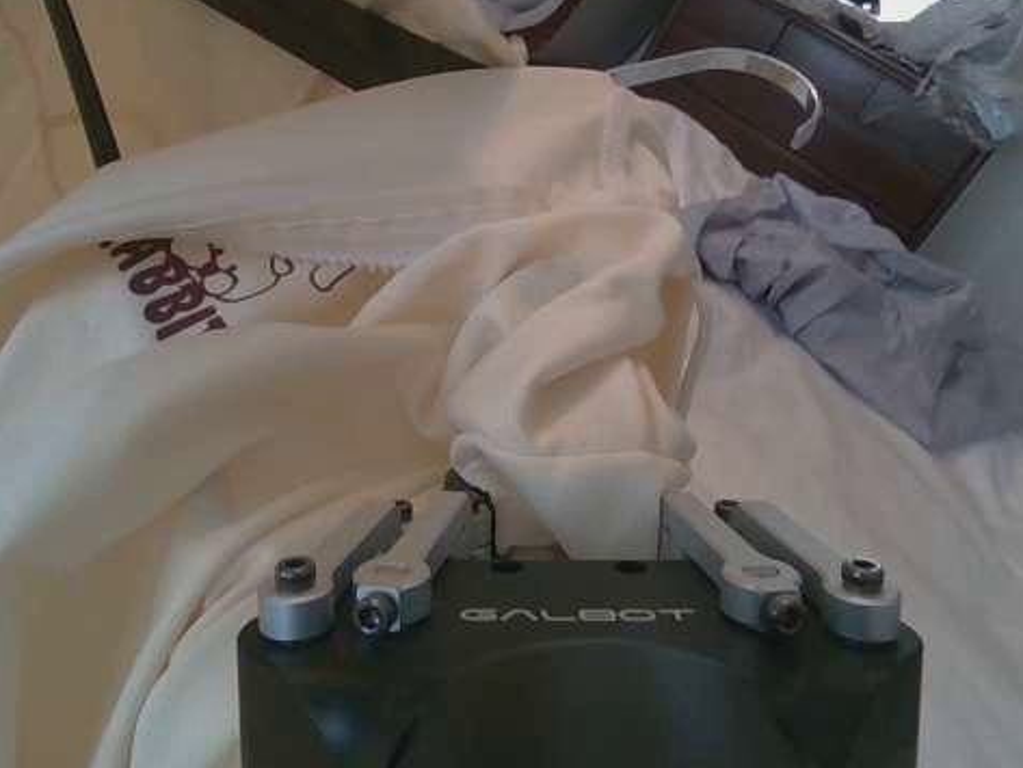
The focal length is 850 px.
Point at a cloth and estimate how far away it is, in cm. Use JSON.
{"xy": [889, 319], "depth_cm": 92.3}
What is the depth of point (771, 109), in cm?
277.3
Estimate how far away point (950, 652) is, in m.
0.552
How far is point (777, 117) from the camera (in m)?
2.766
